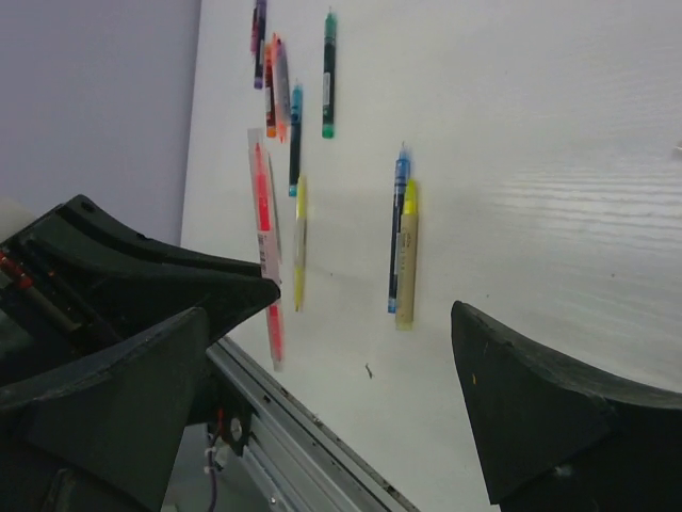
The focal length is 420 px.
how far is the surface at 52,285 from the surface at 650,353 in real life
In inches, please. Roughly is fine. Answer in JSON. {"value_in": 11}
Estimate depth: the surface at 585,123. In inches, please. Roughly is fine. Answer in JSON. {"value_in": 8}
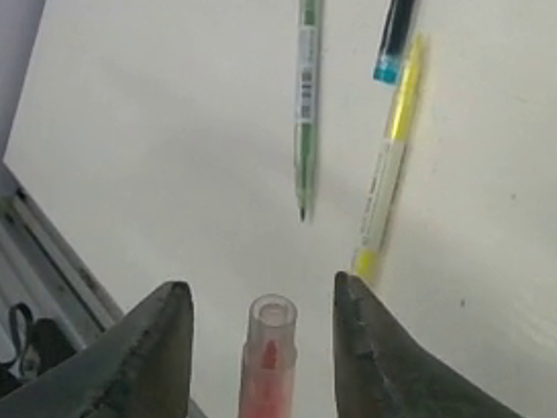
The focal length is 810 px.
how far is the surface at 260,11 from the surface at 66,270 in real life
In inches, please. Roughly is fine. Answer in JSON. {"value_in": 10}
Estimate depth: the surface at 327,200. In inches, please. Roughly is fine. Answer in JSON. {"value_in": 15}
